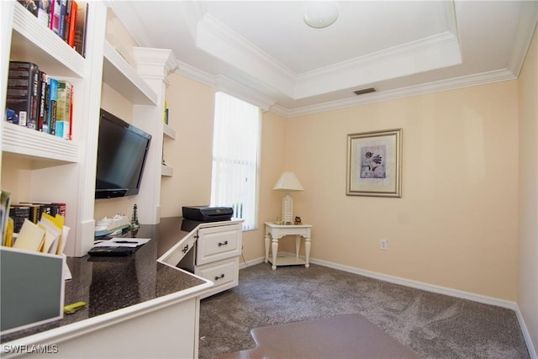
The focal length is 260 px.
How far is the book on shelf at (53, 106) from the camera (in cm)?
105.3
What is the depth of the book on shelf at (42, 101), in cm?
100.4
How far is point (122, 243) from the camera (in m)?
1.396
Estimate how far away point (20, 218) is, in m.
0.975
